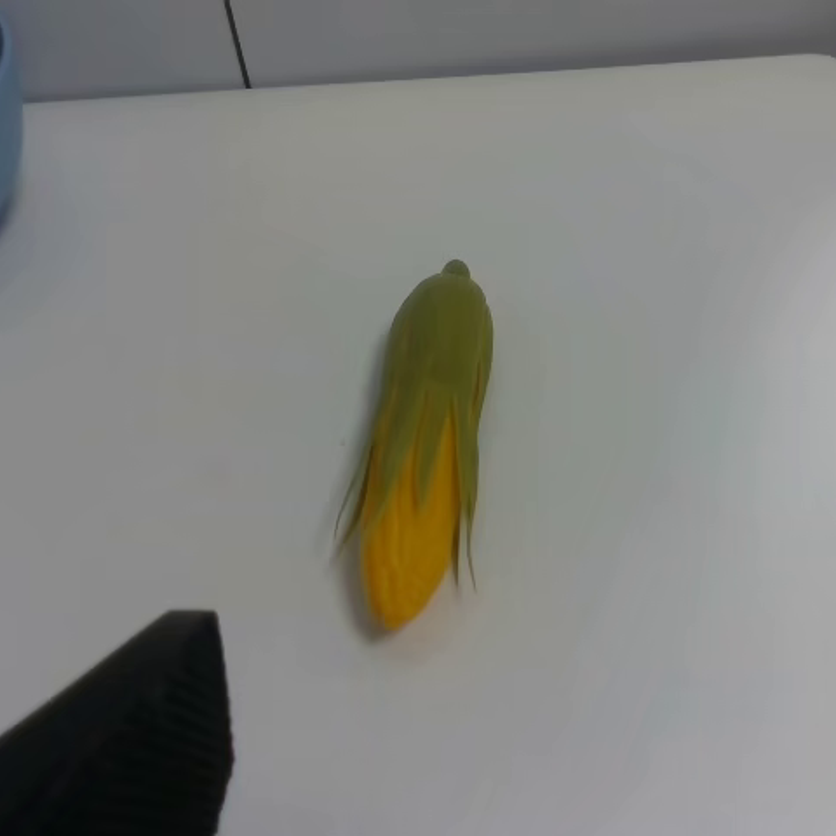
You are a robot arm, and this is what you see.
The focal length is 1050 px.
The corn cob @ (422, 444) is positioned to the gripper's left.
